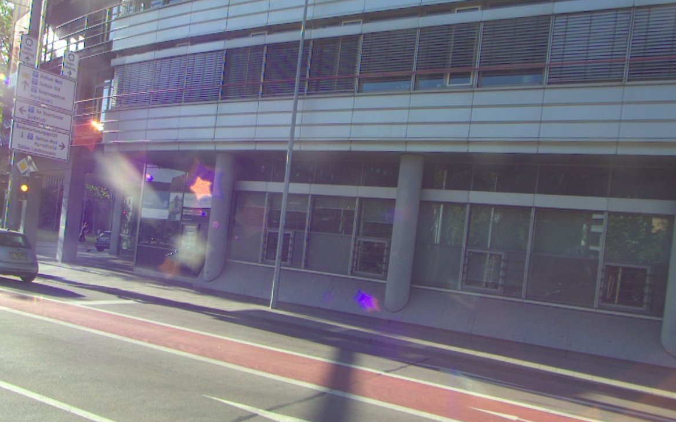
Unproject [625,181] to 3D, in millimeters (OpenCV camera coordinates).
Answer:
(6436, -606, 14141)

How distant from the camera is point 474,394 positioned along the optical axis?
27.4ft

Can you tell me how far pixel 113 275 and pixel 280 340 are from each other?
448 inches

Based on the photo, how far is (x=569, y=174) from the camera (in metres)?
14.6

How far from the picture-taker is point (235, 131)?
1700 centimetres

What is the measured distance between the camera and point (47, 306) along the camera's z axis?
10.8 metres

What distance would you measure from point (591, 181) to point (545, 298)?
2812 mm

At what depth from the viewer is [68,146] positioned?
1998 centimetres

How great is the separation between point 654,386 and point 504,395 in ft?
13.1

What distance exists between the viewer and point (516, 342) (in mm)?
13579

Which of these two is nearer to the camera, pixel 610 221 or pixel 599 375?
pixel 599 375

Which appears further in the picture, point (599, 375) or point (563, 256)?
point (563, 256)

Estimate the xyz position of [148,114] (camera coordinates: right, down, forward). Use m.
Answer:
(-6.42, -3.16, 18.95)

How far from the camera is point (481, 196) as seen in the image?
14991 millimetres

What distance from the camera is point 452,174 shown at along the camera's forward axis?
613 inches

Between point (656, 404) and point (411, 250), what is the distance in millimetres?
6319

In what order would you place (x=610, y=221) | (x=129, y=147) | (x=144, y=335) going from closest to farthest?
1. (x=144, y=335)
2. (x=610, y=221)
3. (x=129, y=147)

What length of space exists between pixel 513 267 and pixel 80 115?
726 inches

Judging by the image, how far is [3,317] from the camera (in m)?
8.72

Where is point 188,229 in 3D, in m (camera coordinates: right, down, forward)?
(-5.40, 0.62, 20.26)

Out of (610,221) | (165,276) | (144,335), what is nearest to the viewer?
(144,335)

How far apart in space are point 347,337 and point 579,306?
556 centimetres

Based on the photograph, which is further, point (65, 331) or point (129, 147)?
point (129, 147)
